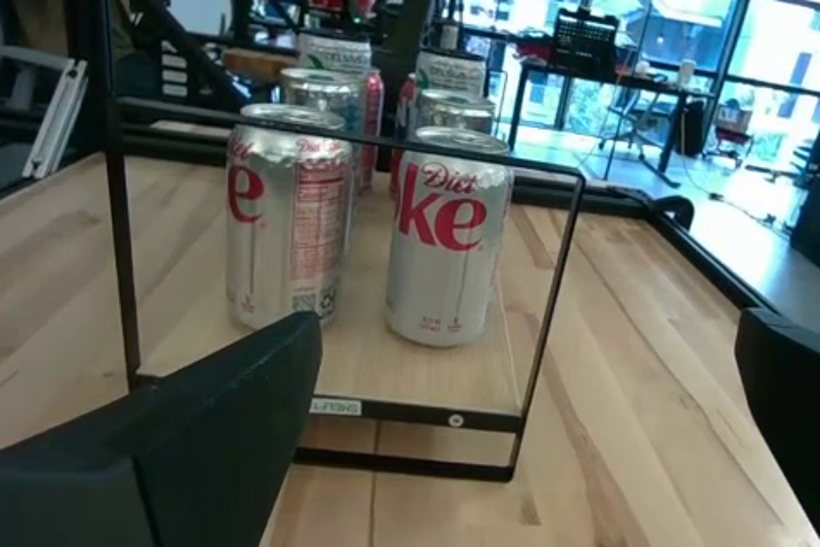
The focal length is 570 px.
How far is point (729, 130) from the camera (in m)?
4.30
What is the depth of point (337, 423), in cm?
32.1
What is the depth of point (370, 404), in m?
0.29
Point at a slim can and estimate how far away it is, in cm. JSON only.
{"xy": [456, 190], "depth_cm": 30.0}
